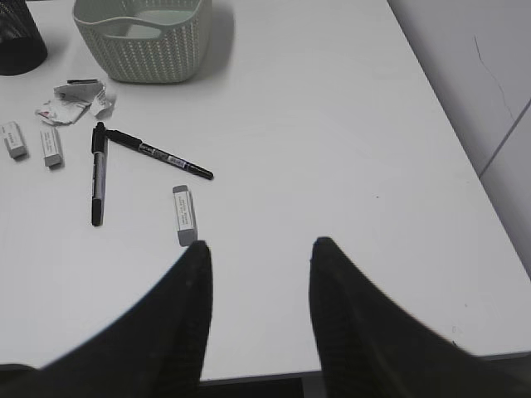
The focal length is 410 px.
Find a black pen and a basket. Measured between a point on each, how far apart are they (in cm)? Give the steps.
Black pen: pixel (114, 136), depth ≈ 46.4 cm
Basket: pixel (143, 41), depth ≈ 46.5 cm
Gap in the image plane ≈ 11.3 cm
Depth gap = 46.5 - 46.4 = 0.1 cm
Total distance = √(gap in the image plane² + depth gap²) = √(11.3² + 0.1²) = 11.3 cm
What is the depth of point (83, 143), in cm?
46.6
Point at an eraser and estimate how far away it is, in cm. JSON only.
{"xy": [12, 134], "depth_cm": 45.9}
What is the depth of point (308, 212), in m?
0.41
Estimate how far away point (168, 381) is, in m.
0.07
